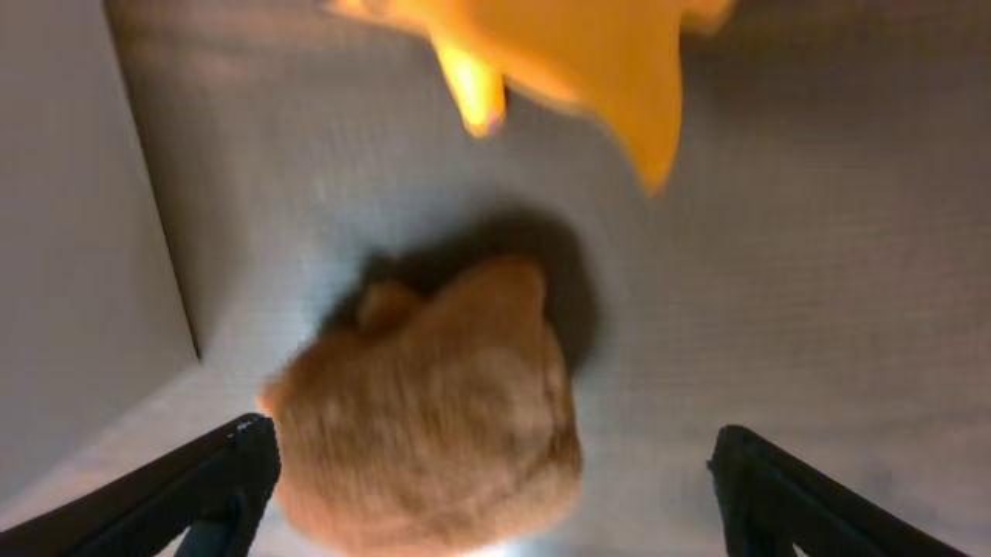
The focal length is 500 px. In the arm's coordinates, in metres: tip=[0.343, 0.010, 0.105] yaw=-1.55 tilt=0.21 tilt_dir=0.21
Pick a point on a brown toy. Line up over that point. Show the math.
Brown toy: pixel (418, 407)
Going straight down, the gripper lands at: (499, 350)
Offset right in the image ≈ -0.023 m
Offset up in the image ≈ -0.014 m
Image right, in the arm's axes = (cos(yaw), sin(yaw)) = (cos(-1.55), sin(-1.55)) = (0.021, -1.000)
Image up, in the arm's axes = (-sin(yaw), cos(yaw)) = (1.000, 0.021)
Move = offset right × image right + offset up × image up = -0.023 × (0.021, -1.000) + (-0.014) × (1.000, 0.021) = (-0.014, 0.023) m
Goal = tip + move = (0.343, 0.010) + (-0.014, 0.023) = (0.329, 0.033) m
Distance to move = √((-0.014)² + 0.023²) = 0.027 m
Already lined up (within 0.02 m)? 0.027 ≥ 0.02, so no
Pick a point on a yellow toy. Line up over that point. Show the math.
Yellow toy: pixel (582, 53)
Going straight down, the gripper lands at: (499, 350)
Offset right in the image ≈ 0.021 m
Offset up in the image ≈ 0.083 m
Image right, in the arm's axes = (cos(yaw), sin(yaw)) = (cos(-1.55), sin(-1.55)) = (0.021, -1.000)
Image up, in the arm's axes = (-sin(yaw), cos(yaw)) = (1.000, 0.021)
Move = offset right × image right + offset up × image up = 0.021 × (0.021, -1.000) + 0.083 × (1.000, 0.021) = (0.083, -0.019) m
Goal = tip + move = (0.343, 0.010) + (0.083, -0.019) = (0.426, -0.009) m
Distance to move = √(0.083² + (-0.019)²) = 0.085 m
Already lined up (within 0.02 m)? 0.085 ≥ 0.02, so no
